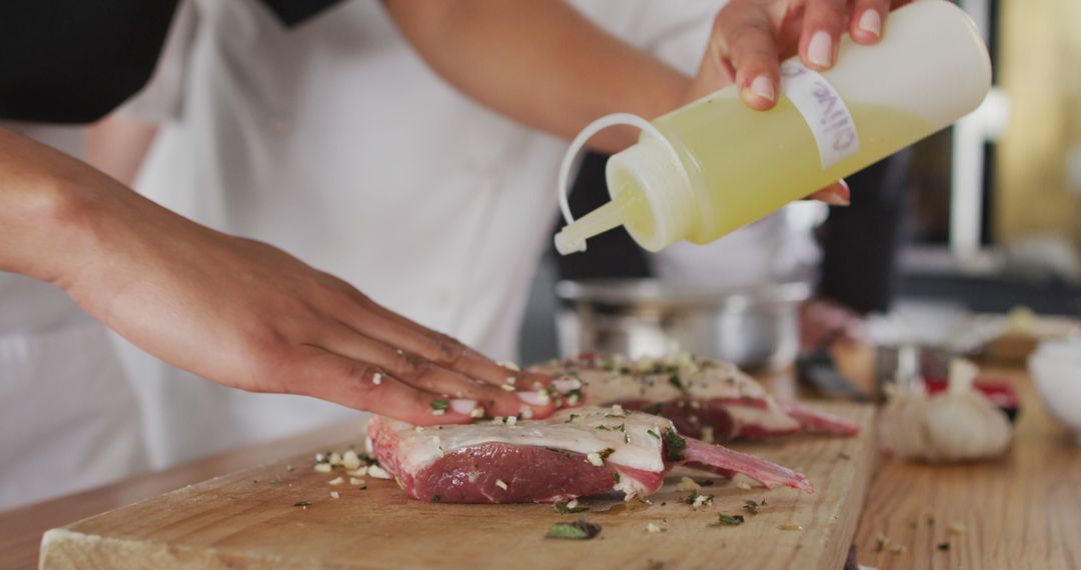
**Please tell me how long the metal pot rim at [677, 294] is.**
Roughly 18.1 cm.

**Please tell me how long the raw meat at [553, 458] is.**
Roughly 18.5 cm.

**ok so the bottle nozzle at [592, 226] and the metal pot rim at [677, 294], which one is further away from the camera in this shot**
The metal pot rim.

